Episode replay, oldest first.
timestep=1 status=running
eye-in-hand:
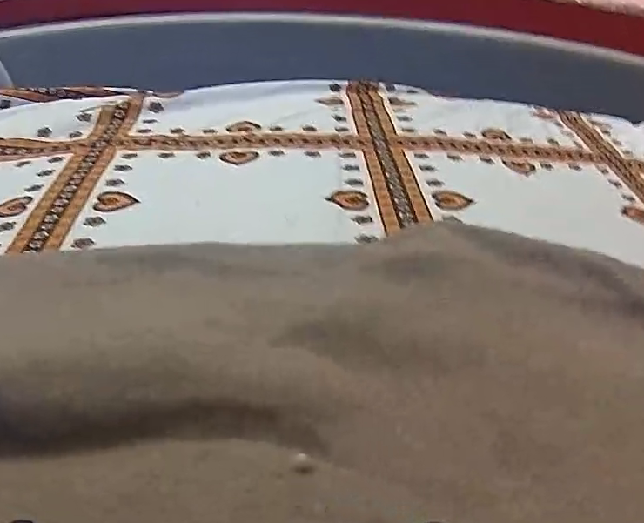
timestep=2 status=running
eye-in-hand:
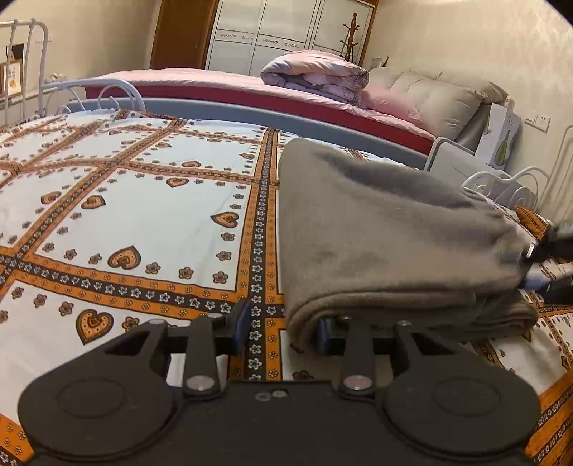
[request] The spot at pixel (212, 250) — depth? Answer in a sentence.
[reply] From the viewpoint of this photo, the spot at pixel (212, 250) is 202 millimetres away.
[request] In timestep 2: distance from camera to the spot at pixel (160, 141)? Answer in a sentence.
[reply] Looking through the camera, the spot at pixel (160, 141) is about 387 millimetres away.
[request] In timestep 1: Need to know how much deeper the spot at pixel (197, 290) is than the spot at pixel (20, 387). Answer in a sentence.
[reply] The extra depth of the spot at pixel (197, 290) over the spot at pixel (20, 387) is 68 millimetres.
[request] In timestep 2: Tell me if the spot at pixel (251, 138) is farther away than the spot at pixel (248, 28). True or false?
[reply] false
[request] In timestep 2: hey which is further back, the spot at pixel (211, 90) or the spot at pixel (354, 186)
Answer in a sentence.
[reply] Of the spot at pixel (211, 90) and the spot at pixel (354, 186), the one sitting further away is the spot at pixel (211, 90).
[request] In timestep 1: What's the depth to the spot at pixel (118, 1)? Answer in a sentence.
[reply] The estimated depth of the spot at pixel (118, 1) from the camera is 1045 millimetres.
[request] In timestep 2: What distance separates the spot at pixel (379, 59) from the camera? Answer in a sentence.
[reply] The z-distance from the camera to the spot at pixel (379, 59) is 2582 millimetres.
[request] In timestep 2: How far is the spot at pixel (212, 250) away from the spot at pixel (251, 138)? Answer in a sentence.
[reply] distance from the spot at pixel (212, 250) to the spot at pixel (251, 138) is roughly 366 millimetres
